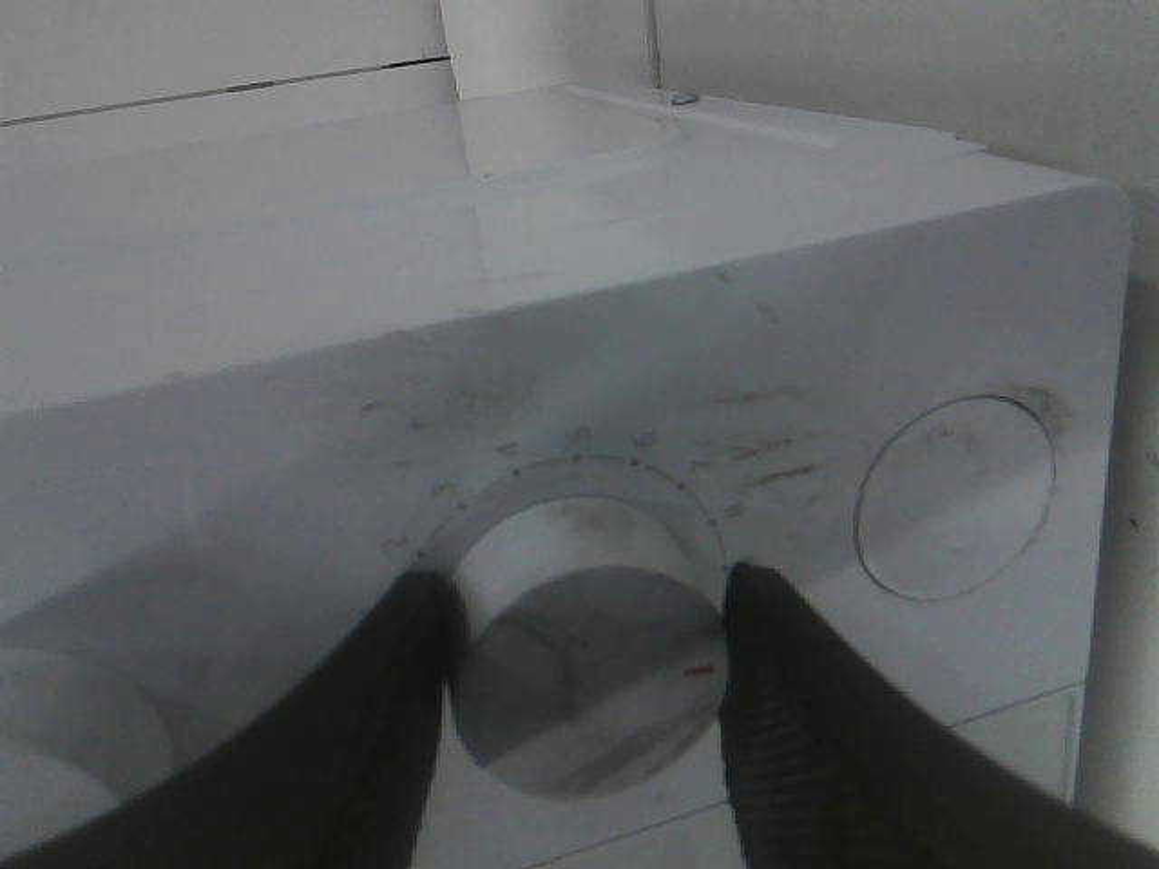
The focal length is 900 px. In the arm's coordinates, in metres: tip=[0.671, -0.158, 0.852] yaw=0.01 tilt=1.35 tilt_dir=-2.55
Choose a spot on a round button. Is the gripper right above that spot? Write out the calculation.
Round button: pixel (955, 493)
Going straight down, the gripper lands at: (581, 634)
Error right in the picture ~ -0.009 m, ignoring height (the point only appears right of the landing spot because of the viewpoint)
Error up in the picture ~ -0.006 m, ignoring height (the point only appears above the landing spot because of the viewpoint)
Picture right, in the arm's axes = (cos(yaw), sin(yaw)) = (cos(0.01), sin(0.01)) = (1.000, 0.010)
Picture up, in the arm's axes = (-sin(yaw), cos(yaw)) = (-0.010, 1.000)
Move = error right * picture right + error up * picture up = -0.009 * (1.000, 0.010) + (-0.006) * (-0.010, 1.000) = (-0.009, -0.006) m
New position = tip + move = (0.671, -0.158) + (-0.009, -0.006) = (0.662, -0.164) m
Distance to move = sqrt((-0.009)**2 + (-0.006)**2) = 0.011 m
Lined up (within 0.02 m)? 0.011 < 0.02, so yes
